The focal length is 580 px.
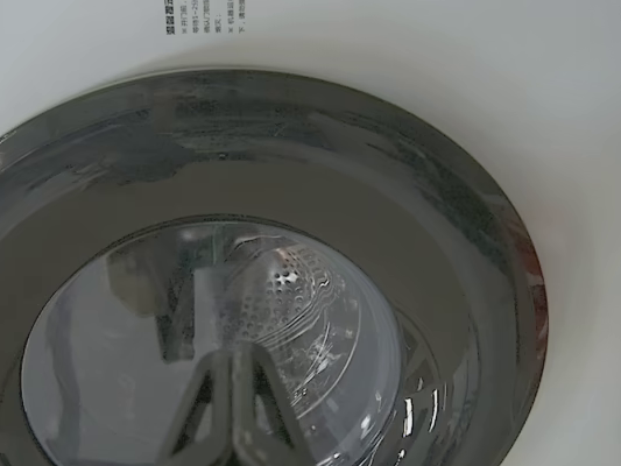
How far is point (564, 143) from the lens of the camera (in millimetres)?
439

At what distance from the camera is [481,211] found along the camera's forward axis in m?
0.396

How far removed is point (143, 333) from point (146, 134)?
0.554 ft

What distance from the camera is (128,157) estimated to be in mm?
332

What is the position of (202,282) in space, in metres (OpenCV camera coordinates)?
(-0.081, 0.036, 0.419)

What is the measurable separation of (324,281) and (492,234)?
120 millimetres

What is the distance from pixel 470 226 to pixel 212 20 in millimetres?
209

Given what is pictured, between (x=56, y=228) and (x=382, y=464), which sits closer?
(x=56, y=228)

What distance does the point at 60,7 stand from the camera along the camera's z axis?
33.0cm

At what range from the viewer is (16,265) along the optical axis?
1.130 feet

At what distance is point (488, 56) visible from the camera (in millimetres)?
398

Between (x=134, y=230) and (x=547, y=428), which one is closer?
(x=134, y=230)

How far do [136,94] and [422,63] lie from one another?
18.2 centimetres

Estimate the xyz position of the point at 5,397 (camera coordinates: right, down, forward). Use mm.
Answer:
(-227, 121, 388)

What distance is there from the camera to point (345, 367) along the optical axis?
47.2cm

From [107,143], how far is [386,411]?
1.002 ft

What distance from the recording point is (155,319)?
42.3 cm

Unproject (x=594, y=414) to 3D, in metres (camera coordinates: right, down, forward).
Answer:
(0.258, 0.166, 0.538)

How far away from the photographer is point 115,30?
34.1cm

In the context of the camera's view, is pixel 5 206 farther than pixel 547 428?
No

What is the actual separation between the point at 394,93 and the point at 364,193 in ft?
0.230
